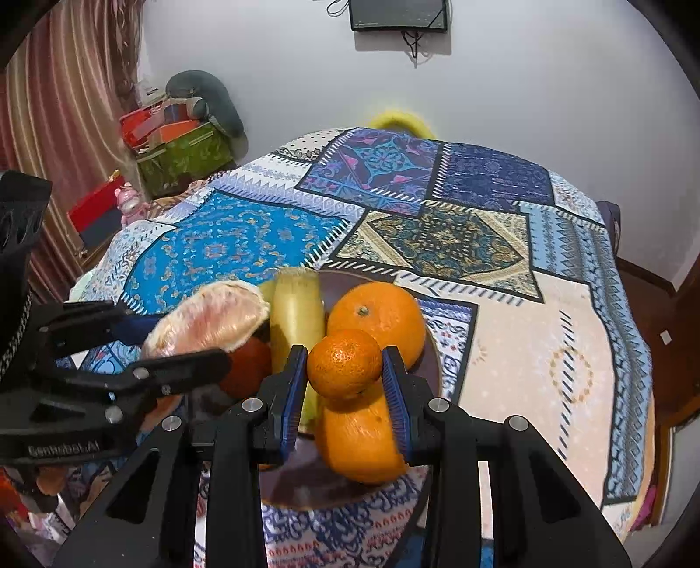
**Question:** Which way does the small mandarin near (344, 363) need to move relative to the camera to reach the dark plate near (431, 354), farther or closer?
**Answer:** farther

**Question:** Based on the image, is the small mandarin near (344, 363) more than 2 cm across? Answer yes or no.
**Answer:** Yes.

